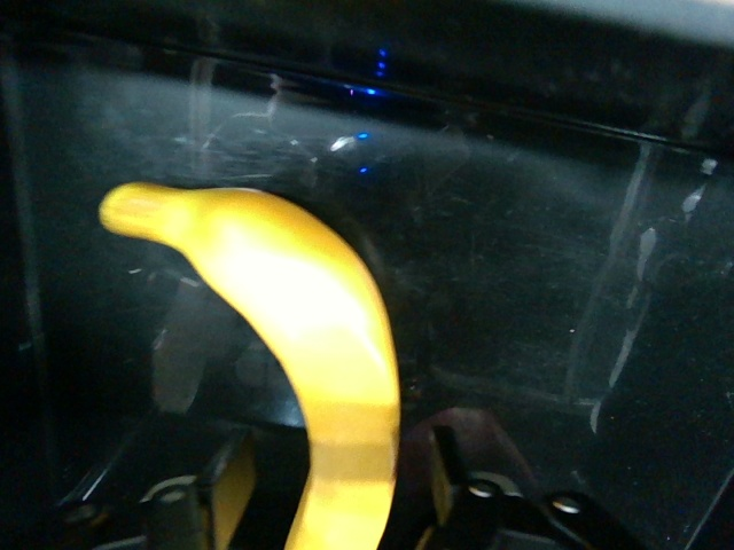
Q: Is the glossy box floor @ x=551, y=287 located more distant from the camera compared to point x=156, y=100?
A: Yes.
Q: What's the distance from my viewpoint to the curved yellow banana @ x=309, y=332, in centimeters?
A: 13.4 centimeters.
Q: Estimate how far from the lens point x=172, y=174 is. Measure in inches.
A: 5.8 inches.
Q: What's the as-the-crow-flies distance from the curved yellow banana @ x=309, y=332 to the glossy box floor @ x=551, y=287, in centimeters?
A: 8.9 centimeters.
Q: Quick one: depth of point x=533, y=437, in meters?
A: 0.187 meters.
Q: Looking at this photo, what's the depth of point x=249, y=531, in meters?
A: 0.211 meters.
